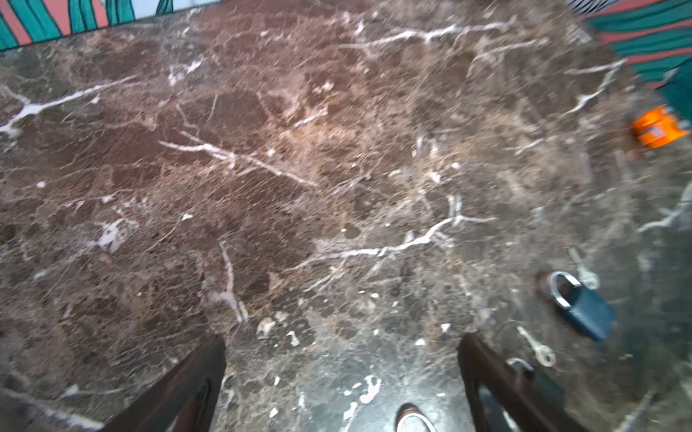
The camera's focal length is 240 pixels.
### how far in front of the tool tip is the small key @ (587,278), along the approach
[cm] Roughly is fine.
13

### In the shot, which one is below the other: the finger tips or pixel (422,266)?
the finger tips

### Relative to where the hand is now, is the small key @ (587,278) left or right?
right

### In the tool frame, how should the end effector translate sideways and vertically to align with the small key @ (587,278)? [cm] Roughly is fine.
26 to the right, 9 down

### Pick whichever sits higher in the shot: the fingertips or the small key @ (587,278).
the small key @ (587,278)

